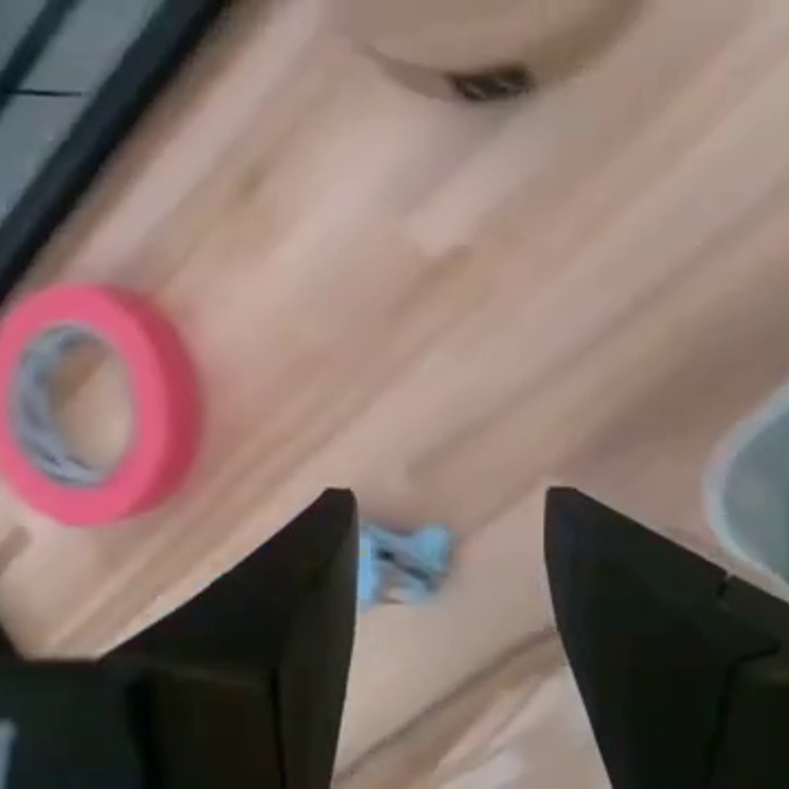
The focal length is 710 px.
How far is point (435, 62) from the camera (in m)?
0.25
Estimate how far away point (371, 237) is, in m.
0.30
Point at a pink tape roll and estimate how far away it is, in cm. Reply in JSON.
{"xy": [86, 496], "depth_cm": 34.4}
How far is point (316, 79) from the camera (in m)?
0.30
